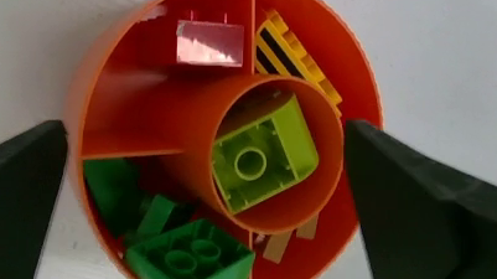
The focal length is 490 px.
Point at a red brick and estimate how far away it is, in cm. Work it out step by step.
Pixel: (210, 42)
Edges: (209, 66), (210, 23)
Size in the image = sqrt((210 - 209)^2 + (66 - 23)^2) = 43 px
Actual size ≈ 1.8 cm
Distance from the camera = focal length * actual size / size in the image = 490 * 1.8 / 43 = 20.5 cm
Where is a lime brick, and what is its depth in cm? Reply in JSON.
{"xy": [264, 151], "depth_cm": 19.6}
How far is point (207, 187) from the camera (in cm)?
18.1
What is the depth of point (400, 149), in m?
0.114
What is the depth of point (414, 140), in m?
0.378
